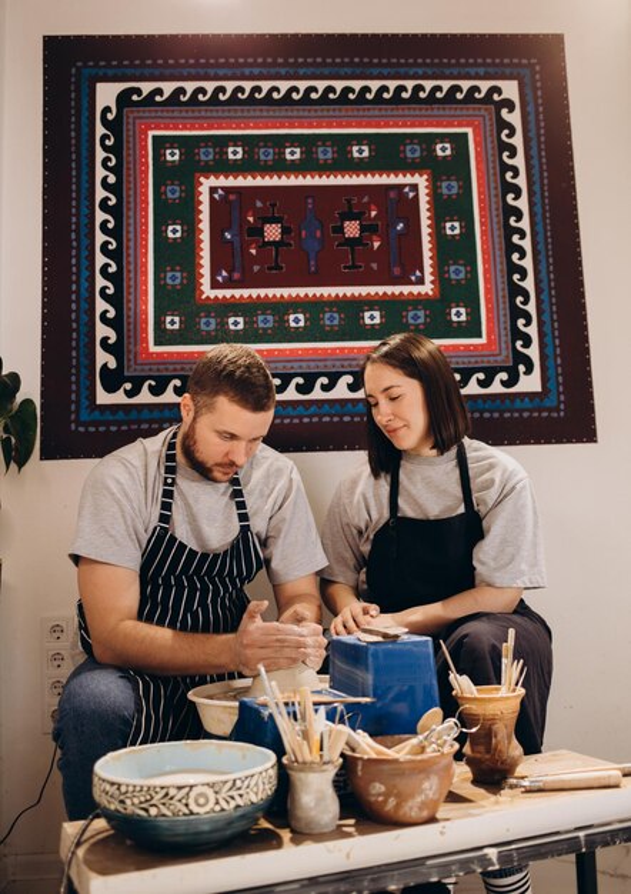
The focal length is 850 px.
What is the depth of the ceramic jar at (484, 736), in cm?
148.1
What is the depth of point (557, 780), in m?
1.412
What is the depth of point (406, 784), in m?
1.265
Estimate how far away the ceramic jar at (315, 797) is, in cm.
125.0
